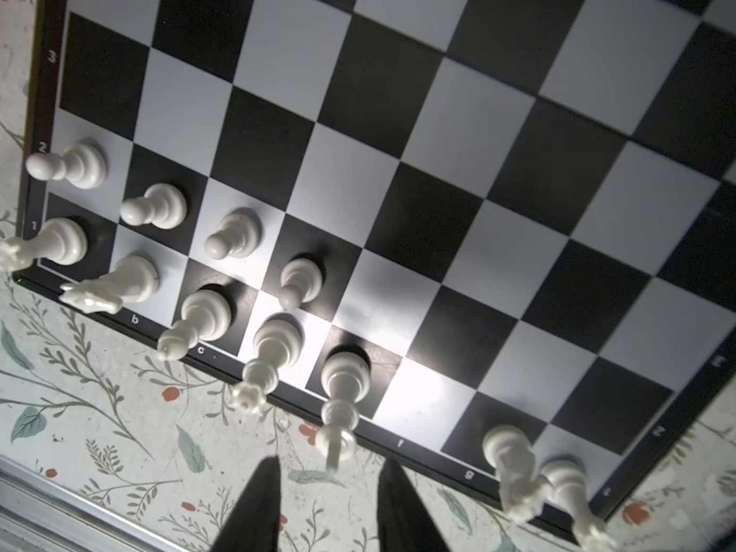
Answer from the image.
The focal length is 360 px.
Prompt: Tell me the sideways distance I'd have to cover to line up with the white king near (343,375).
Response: 0.7cm to the right

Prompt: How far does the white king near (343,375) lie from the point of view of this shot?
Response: 13.7cm

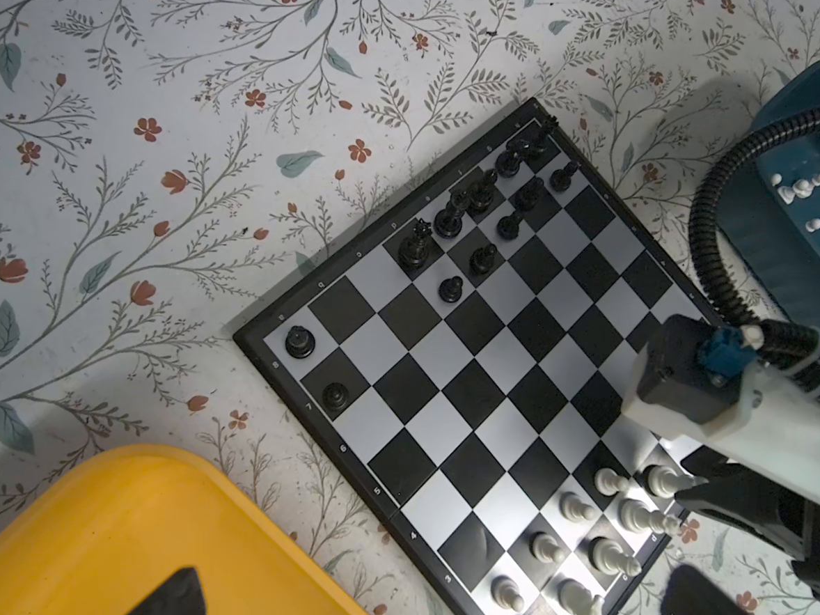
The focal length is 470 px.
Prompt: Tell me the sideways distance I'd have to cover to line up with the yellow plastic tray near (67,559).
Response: 19.6cm to the left

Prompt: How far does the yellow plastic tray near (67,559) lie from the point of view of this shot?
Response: 25.5cm

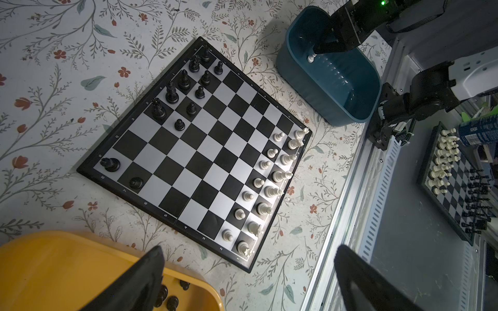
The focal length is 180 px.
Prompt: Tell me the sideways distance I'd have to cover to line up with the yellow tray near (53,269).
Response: 23.9cm to the left

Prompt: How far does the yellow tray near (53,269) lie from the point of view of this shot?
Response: 21.5cm

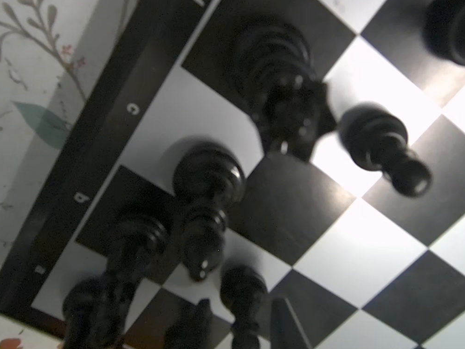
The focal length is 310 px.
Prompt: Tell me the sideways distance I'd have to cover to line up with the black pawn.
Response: 0.2cm to the right

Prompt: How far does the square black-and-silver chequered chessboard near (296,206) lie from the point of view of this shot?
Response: 9.6cm

